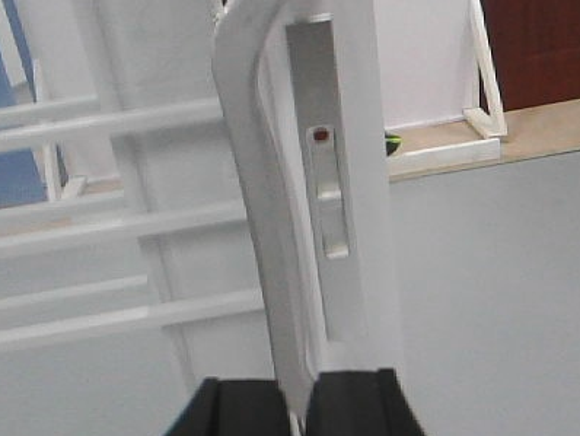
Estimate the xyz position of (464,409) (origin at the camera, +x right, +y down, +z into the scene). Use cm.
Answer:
(38.1, 41.9, 156.9)

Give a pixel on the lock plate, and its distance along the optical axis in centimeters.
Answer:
(328, 197), 45.8 centimeters

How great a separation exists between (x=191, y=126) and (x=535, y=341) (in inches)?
59.40

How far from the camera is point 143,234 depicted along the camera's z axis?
0.455 meters

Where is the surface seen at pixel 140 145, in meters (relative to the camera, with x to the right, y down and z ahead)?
(-0.092, -0.045, 0.445)

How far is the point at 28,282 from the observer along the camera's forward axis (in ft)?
1.646

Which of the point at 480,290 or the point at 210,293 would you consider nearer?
the point at 210,293

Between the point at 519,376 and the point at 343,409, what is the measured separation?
1.656 meters

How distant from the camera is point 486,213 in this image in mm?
2415

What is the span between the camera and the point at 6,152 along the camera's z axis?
44.6 centimetres

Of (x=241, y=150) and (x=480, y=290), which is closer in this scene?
(x=241, y=150)

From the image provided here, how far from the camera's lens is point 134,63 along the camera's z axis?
1.391 ft

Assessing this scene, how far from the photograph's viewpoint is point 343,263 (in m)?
0.478

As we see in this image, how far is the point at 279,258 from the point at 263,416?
32.4 centimetres

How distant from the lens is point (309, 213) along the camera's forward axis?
467mm

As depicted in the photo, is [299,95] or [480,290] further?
[480,290]

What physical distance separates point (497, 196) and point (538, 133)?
570 millimetres

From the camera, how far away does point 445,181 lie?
2.725 meters
